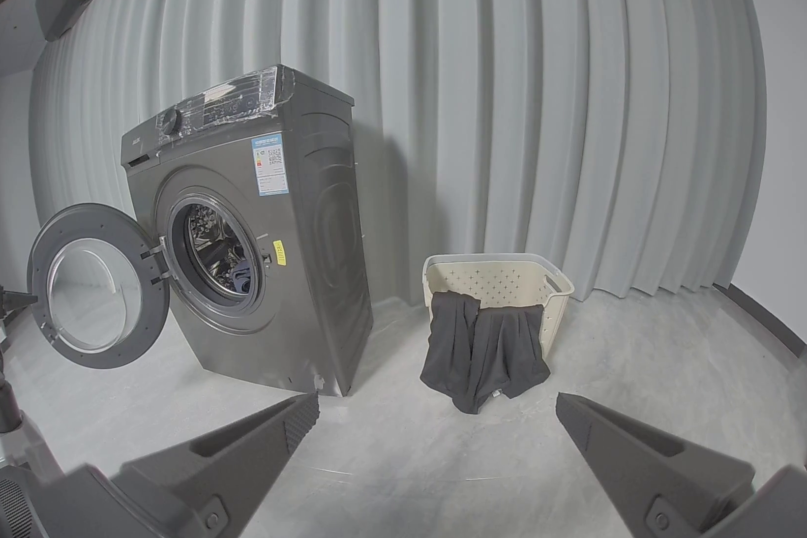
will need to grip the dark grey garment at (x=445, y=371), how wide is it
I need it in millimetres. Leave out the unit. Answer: 95
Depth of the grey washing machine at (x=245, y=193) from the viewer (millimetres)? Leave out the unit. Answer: 428
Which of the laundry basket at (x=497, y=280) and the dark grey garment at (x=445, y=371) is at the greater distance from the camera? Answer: laundry basket
